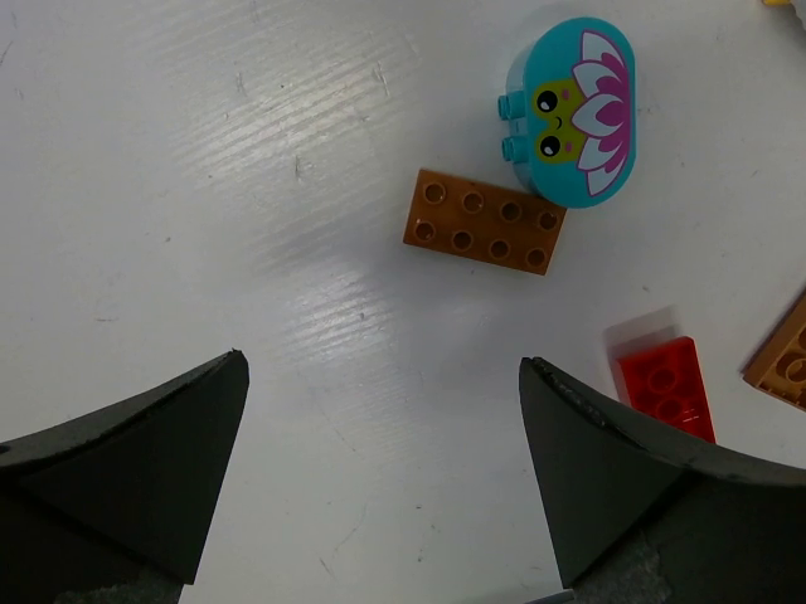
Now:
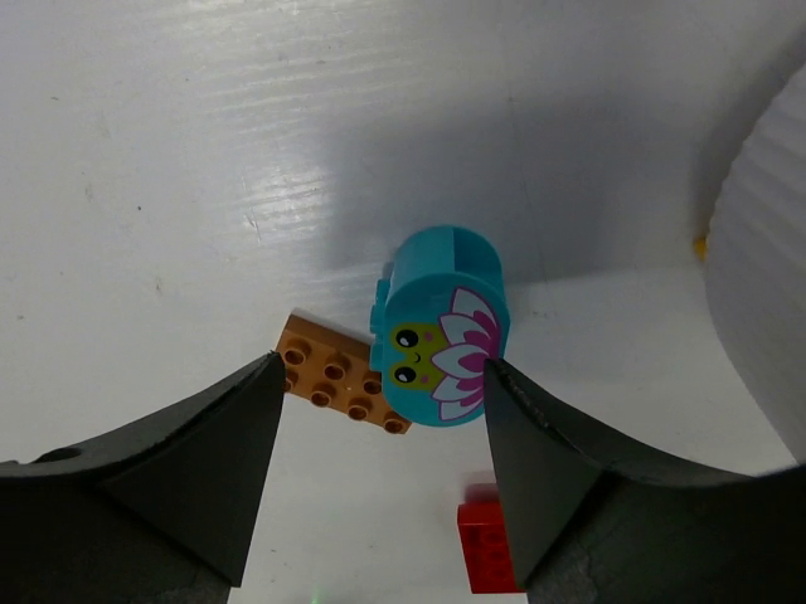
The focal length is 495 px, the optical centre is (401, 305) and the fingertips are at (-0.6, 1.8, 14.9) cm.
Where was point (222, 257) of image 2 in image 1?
[355, 120]
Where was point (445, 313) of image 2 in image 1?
[576, 64]
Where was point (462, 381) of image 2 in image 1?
[603, 141]
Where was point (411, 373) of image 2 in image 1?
[555, 142]
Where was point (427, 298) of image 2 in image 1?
[559, 50]
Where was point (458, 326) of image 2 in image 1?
[590, 75]
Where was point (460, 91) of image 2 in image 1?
out of view
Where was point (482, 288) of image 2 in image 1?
[606, 27]
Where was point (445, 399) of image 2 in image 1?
[590, 167]
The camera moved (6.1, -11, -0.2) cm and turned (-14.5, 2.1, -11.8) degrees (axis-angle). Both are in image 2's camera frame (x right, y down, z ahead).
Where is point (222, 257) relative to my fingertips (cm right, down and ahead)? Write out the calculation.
In image 1: (355, 120)
Lens distortion: small
Corrected for the turn = (355, 120) rotated by (14.5, -2.1, 11.8) degrees = (387, -50)
Disparity in y = -50 - 257 = -307 px
Pixels from centre = -50 - 305 = -355 px
Depth = (focal length * move down - pixels from centre * move ahead) / disparity = (495 * (-11) - (-355) * (-0.2)) / (-307) = (-5445 - 71) / (-307) = -5516 / (-307) = 18.0 cm
Right of the camera = (x - centre x) * depth / focal length = (222 - 401) * 18.0 / 495 = -6.5 cm
Down from the camera = (y - centre y) * depth / focal length = (257 - 305) * 18.0 / 495 = -1.7 cm
From the fingertips = (right, down, depth) - fingertips = (-6.5, -1.7, 18.0) - (-0.6, 1.8, 14.9) = (-5.9, -3.5, 3.1) cm
Is that point where the fingertips would close? no
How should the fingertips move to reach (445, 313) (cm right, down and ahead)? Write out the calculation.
In image 1: (576, 64)
Lens distortion: small
Corrected for the turn = (576, 64) rotated by (14.5, -2.1, 11.8) degrees = (649, -61)
Disparity in y = -61 - 313 = -374 px
Pixels from centre = -61 - 305 = -366 px
Depth = (focal length * move down - pixels from centre * move ahead) / disparity = (495 * (-11) - (-366) * (-0.2)) / (-374) = (-5445 - 73.2) / (-374) = -5518.2 / (-374) = 14.8 cm
Right of the camera = (x - centre x) * depth / focal length = (445 - 401) * 14.8 / 495 = 1.3 cm
Down from the camera = (y - centre y) * depth / focal length = (313 - 305) * 14.8 / 495 = 0.2 cm
From the fingertips = (right, down, depth) - fingertips = (1.3, 0.2, 14.8) - (-0.6, 1.8, 14.9) = (1.9, -1.6, -0.1) cm
Is that point where the fingertips would close? maybe
